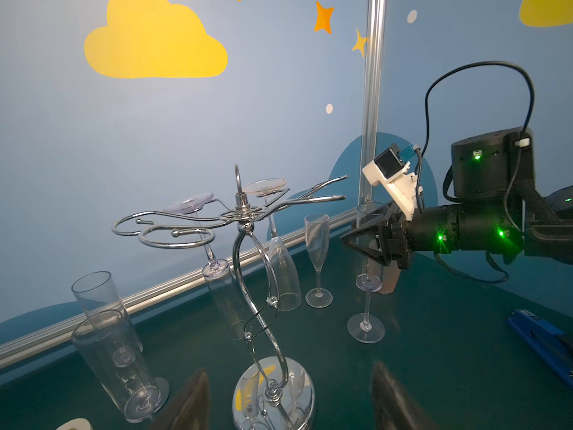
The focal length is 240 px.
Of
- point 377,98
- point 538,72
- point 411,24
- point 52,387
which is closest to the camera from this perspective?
point 52,387

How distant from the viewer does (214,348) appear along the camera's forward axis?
48.9 centimetres

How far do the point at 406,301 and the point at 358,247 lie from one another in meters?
0.30

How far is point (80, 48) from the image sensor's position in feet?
1.41

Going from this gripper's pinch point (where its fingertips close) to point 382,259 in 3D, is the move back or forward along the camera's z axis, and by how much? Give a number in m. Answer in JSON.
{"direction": "forward", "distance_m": 0.252}

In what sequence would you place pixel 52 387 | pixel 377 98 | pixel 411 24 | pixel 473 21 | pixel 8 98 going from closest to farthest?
1. pixel 8 98
2. pixel 52 387
3. pixel 473 21
4. pixel 411 24
5. pixel 377 98

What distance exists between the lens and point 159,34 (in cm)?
48.4

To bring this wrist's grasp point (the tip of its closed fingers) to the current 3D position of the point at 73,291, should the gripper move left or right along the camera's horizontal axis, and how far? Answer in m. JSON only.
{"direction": "left", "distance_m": 0.276}

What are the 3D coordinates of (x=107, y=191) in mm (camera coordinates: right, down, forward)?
(-361, -42, 492)

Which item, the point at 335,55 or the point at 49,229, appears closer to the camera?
the point at 49,229

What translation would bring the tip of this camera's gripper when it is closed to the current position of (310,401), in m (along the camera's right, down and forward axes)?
(0.040, 0.221, 0.275)

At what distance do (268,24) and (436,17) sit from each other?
0.41 meters

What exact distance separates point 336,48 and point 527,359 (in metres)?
0.80

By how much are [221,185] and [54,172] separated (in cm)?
30.9

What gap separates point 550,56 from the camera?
0.49m

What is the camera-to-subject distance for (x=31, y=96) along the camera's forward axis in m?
0.41

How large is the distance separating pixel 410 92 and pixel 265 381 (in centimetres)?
78.2

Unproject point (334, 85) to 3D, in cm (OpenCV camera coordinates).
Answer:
(14.2, -35.1, 74.5)

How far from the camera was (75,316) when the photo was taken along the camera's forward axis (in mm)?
505

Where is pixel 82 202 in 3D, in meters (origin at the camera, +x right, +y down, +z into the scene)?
(-0.397, -0.021, 0.474)

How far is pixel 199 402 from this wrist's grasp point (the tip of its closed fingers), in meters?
0.03

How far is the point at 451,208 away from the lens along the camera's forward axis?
30.0cm

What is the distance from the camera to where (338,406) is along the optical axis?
0.37 meters

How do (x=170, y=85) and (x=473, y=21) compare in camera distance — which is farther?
(x=473, y=21)

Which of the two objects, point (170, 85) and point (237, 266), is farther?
point (170, 85)

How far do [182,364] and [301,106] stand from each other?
655 millimetres

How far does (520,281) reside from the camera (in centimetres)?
57.8
